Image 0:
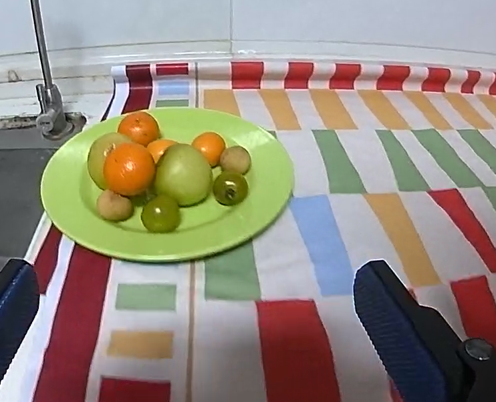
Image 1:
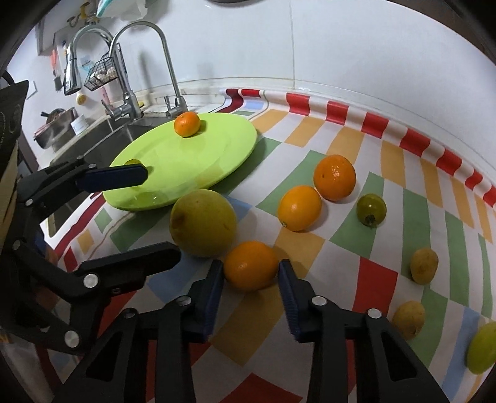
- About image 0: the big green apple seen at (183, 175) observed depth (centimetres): 31.3
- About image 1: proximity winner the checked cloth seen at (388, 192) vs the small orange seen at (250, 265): small orange
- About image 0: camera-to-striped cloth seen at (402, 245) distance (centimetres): 31.6
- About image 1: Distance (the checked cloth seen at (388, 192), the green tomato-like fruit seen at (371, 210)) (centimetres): 6.6
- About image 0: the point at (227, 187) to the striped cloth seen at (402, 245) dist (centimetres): 15.0
